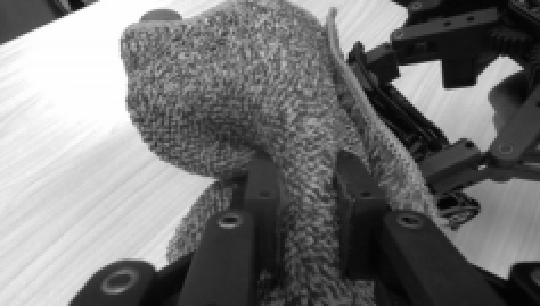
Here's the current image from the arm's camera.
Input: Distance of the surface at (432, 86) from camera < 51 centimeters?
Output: Yes
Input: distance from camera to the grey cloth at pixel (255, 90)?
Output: About 9.2 centimeters
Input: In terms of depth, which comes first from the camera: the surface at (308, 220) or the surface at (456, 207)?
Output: The surface at (308, 220)
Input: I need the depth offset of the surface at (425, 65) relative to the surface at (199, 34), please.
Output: About 26.1 centimeters
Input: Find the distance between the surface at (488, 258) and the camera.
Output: About 24.2 centimeters
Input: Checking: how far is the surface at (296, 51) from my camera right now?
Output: About 9.9 centimeters
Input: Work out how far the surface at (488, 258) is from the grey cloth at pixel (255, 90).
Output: About 25.7 centimeters
